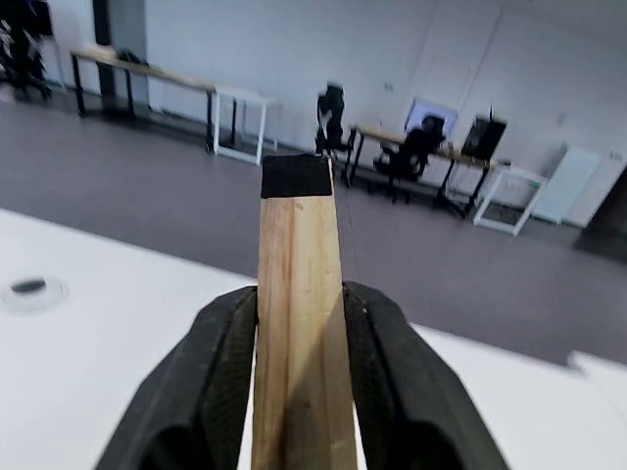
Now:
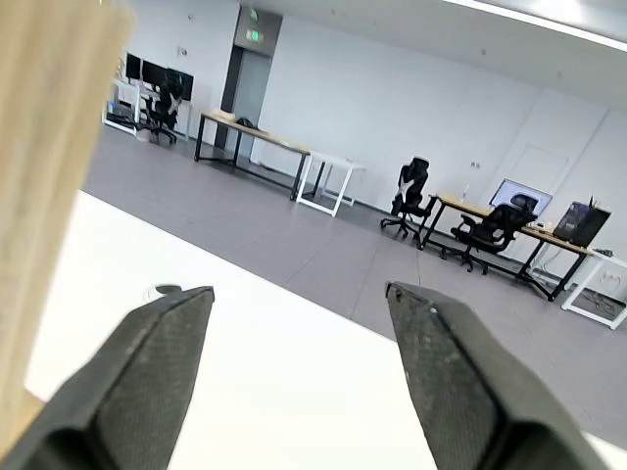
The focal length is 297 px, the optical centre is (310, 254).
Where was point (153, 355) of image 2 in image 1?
on the gripper
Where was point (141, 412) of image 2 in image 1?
on the gripper
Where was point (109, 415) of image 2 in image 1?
on the gripper
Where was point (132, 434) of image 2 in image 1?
on the gripper
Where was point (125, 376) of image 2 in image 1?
on the gripper
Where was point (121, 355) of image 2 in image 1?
on the gripper
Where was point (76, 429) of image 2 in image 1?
on the gripper
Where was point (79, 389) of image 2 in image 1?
on the gripper
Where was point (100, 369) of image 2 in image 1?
on the gripper
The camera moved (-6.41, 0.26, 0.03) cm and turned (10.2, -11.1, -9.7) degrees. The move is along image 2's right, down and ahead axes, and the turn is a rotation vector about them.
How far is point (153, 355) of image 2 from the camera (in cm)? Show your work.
Same point in image 1: it moves with the camera, so can't triangulate
Depth ≈ 6.6 cm
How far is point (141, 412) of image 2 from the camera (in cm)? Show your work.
Same point in image 1: it moves with the camera, so can't triangulate
Depth ≈ 6.2 cm
